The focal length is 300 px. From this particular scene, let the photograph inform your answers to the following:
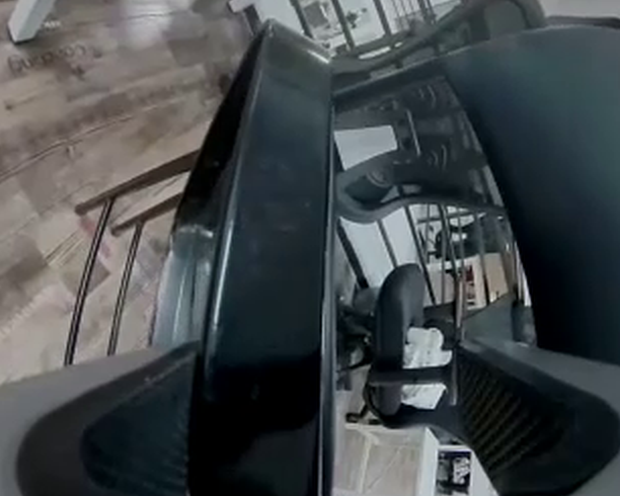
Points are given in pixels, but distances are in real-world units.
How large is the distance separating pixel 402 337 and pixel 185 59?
118.5 cm

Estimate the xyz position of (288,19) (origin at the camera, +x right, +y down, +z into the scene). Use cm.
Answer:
(-12.5, -108.5, 120.8)

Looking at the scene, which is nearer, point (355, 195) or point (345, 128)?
point (345, 128)

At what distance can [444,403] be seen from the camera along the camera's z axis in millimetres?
1033

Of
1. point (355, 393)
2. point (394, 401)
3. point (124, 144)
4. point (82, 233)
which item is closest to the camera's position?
point (82, 233)

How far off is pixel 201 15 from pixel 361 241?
4.728 feet

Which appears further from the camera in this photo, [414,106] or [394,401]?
[394,401]

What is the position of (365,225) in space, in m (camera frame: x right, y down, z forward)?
(0.343, -0.134, 1.856)

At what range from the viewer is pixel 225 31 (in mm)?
1047

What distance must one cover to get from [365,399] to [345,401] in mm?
410

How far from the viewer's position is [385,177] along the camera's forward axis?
81.7 centimetres

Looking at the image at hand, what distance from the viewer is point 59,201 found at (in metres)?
0.577

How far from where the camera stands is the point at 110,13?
0.634 metres

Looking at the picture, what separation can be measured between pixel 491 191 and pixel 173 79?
3.215 ft

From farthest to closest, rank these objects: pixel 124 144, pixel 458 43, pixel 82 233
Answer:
pixel 124 144, pixel 82 233, pixel 458 43

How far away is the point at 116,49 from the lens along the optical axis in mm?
670

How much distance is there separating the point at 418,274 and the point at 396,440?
3.353 ft

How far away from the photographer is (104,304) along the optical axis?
65.7cm

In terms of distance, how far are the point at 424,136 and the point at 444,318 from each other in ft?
3.129

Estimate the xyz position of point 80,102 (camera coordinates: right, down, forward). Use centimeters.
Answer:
(-57.1, -33.0, 60.2)

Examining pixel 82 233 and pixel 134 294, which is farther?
pixel 134 294

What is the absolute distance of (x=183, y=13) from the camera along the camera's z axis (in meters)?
0.860

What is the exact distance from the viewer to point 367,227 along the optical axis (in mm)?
1869
